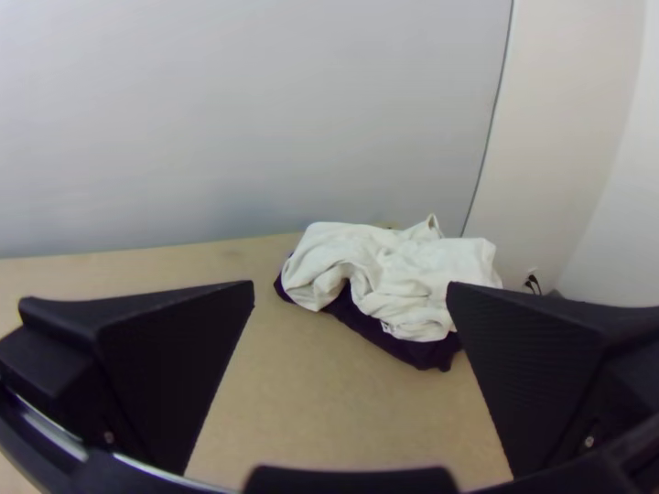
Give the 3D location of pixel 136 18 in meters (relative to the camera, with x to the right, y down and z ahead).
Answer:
(-0.302, -0.326, 0.310)

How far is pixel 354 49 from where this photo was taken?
0.453 meters

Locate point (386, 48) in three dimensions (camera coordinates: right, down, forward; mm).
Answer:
(96, -346, 464)

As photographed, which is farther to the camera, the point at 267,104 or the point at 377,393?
the point at 267,104

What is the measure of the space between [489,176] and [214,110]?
2.185 feet

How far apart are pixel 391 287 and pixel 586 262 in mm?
1486

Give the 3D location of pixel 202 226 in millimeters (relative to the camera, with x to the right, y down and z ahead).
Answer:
(-242, -34, 565)

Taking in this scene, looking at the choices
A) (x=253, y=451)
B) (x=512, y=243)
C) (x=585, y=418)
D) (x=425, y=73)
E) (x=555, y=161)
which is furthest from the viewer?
(x=512, y=243)

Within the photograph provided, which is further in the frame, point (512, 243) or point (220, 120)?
point (512, 243)

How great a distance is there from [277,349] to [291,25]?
470 millimetres

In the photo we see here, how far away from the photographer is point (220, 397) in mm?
311

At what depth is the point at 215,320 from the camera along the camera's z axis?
84 mm

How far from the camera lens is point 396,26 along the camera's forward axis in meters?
0.441

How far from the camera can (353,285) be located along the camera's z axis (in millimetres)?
374

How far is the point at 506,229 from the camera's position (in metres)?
0.893

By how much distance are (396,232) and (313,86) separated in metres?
0.279

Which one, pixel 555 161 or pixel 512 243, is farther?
pixel 512 243

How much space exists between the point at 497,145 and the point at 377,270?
0.545m

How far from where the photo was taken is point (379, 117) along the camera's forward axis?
0.547m

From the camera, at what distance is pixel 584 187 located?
3.115 ft

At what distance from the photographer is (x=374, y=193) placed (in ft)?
2.131

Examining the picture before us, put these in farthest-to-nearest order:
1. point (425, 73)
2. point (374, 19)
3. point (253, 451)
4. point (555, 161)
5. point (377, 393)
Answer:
point (555, 161) > point (425, 73) > point (374, 19) > point (377, 393) > point (253, 451)

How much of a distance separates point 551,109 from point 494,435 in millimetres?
833
